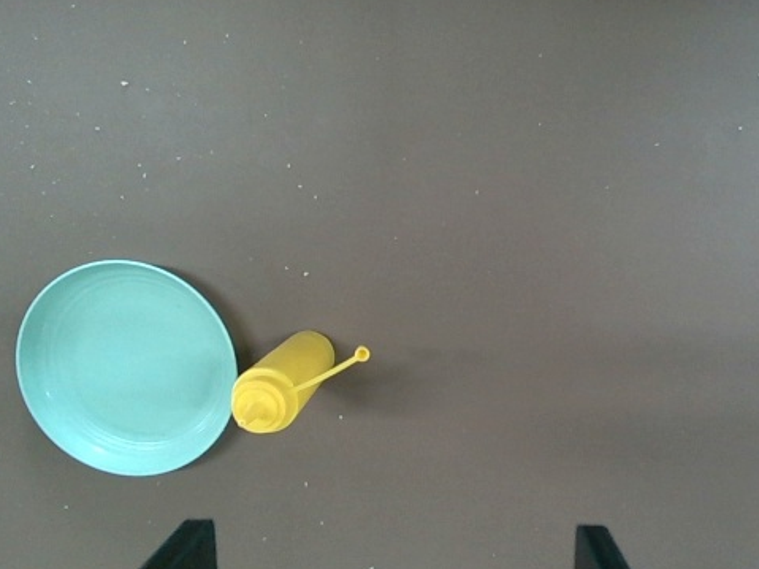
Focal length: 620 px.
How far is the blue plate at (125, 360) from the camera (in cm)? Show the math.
Real size ≈ 19.6 cm
Opposite edges: (108, 472), (142, 264)
Size in the image = √((142 - 108)² + (472 - 264)²) = 211 px
Distance from the camera = focal length · real size / size in the image = 620 · 19.6 / 211 = 57.6 cm
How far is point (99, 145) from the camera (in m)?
0.53
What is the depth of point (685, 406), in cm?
56.4
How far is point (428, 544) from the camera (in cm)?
59.2
